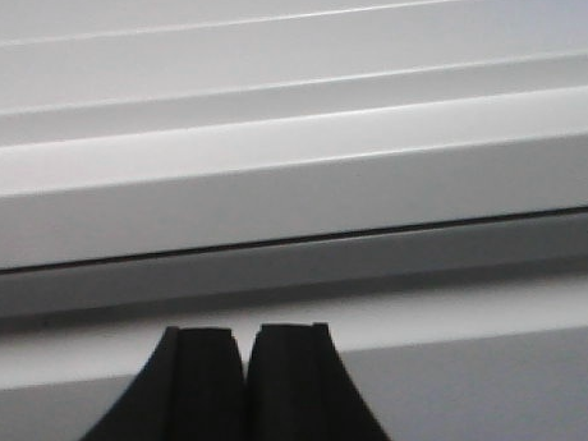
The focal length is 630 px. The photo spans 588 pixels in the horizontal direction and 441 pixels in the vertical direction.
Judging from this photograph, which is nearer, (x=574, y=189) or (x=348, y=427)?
(x=348, y=427)

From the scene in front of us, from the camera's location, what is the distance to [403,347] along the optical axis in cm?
20.2

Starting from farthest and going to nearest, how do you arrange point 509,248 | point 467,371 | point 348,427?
point 467,371 > point 509,248 > point 348,427

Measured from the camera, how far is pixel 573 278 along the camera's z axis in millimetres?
204

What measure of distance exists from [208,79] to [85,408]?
0.367ft

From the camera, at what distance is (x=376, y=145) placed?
166 mm

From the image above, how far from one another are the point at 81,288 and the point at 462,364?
12.1 cm

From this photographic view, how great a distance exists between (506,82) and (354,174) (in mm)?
56

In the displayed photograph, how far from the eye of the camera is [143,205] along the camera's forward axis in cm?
16.2

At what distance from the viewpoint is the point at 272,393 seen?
0.297ft

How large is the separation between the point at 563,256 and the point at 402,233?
0.049 meters

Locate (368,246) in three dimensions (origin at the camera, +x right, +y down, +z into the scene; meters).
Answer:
(0.021, 0.007, 0.182)

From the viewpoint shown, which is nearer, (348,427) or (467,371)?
(348,427)

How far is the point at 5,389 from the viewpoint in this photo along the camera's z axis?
0.192 m

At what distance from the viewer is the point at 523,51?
197mm

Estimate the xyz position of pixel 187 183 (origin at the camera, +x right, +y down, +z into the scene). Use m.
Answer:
(-0.027, -0.010, 0.160)

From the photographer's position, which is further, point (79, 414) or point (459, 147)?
point (79, 414)

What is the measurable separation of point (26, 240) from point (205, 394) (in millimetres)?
95

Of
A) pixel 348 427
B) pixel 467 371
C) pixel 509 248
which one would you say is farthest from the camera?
pixel 467 371

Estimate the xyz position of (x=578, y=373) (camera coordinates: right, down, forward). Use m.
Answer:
(0.093, 0.050, 0.217)

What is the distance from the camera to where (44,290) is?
0.579 ft

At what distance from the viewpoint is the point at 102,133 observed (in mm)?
172
